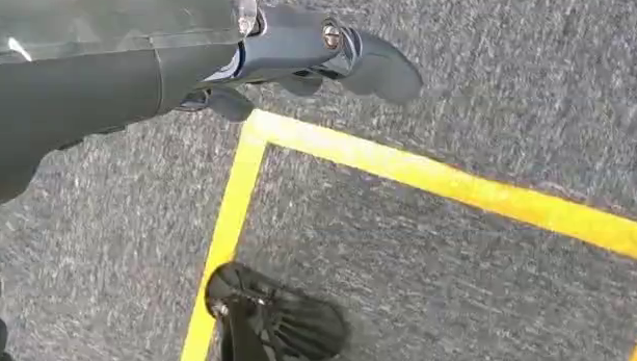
How far does the yellow tape at [446, 188] lie from the point of view of this shot, in cm? Roughly is fine.
Answer:
49 centimetres
From where this photo was taken, how far away is the surface at [465, 121], in cm? Roughly is fine.
Answer:
48 centimetres
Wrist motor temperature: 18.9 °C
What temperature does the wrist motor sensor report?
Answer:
18.9 °C
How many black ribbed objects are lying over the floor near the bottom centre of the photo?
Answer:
There is one.
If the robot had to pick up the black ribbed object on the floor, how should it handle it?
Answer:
Grip it gently but firmly around its narrow part and lift it straight up.
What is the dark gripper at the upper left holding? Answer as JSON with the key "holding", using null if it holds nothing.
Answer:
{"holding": null}
